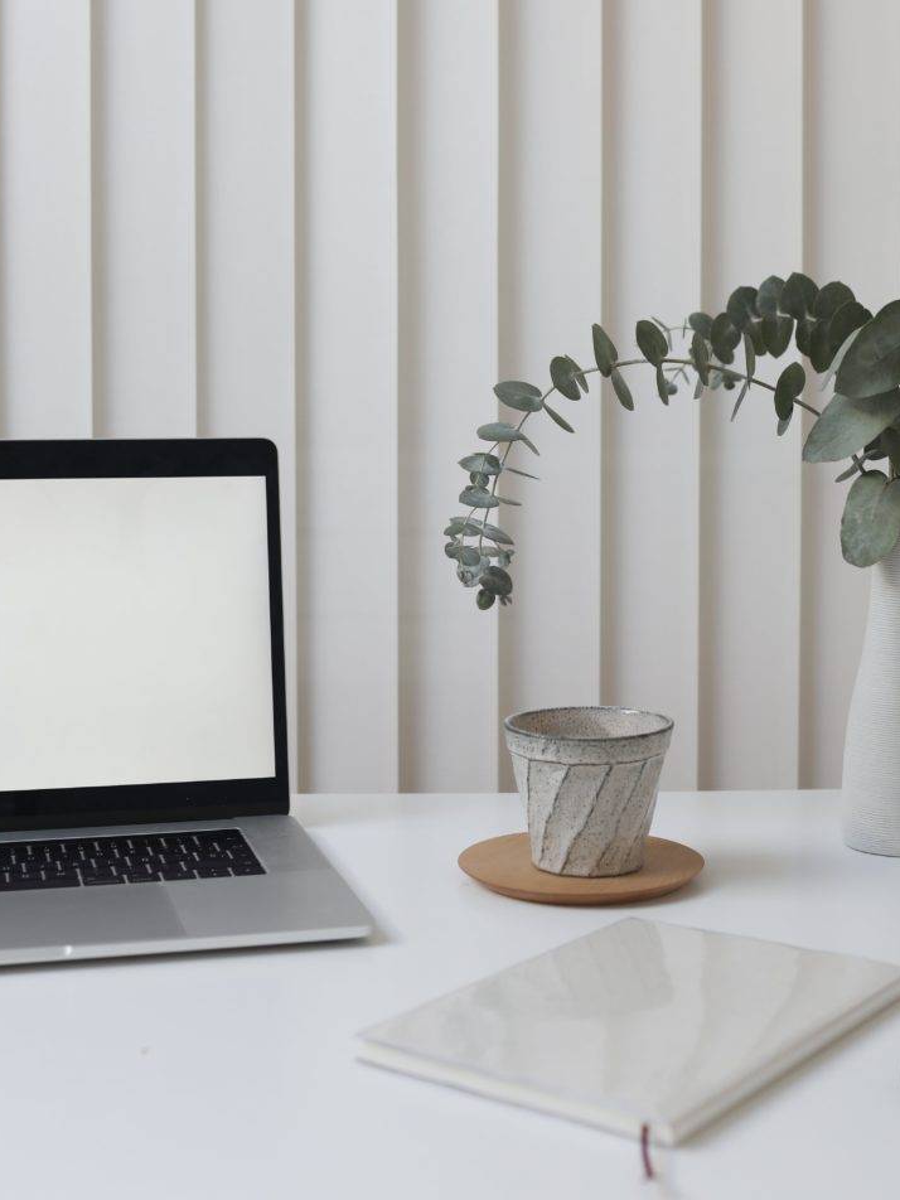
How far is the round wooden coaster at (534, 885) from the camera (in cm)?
82.9
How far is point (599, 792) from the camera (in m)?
0.829
